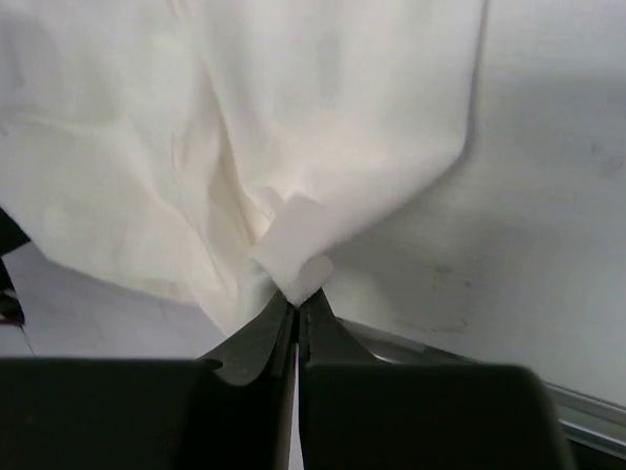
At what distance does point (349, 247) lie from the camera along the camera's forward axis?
0.19m

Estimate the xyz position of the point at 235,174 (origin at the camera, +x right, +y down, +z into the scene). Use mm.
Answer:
(-35, -28, 192)

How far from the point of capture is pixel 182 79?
0.18 meters

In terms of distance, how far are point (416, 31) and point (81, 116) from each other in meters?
0.17

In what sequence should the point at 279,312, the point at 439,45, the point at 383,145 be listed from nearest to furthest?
the point at 279,312 < the point at 439,45 < the point at 383,145

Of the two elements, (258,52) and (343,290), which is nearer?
(258,52)

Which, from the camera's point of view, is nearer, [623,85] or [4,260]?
[623,85]

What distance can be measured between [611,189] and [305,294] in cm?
10.6

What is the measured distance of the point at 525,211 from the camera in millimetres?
149

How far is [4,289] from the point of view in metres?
0.37

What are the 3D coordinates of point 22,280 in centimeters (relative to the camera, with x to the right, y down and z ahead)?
(-24.4, 3.8, 34.8)

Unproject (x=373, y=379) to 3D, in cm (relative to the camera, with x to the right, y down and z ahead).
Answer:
(0.5, 1.2, 3.3)

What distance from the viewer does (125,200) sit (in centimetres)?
21.1

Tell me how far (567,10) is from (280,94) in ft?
0.33

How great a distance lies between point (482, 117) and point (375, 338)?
0.384 feet

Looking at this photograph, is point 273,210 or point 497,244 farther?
point 273,210

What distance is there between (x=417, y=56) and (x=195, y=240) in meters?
0.13

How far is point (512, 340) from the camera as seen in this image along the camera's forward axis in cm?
17.4

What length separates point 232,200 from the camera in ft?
0.64

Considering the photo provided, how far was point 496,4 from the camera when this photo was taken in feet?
0.41

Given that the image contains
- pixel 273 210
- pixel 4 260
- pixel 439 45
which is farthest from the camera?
pixel 4 260

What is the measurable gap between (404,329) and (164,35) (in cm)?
17.1

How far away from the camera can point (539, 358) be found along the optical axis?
17.2 cm
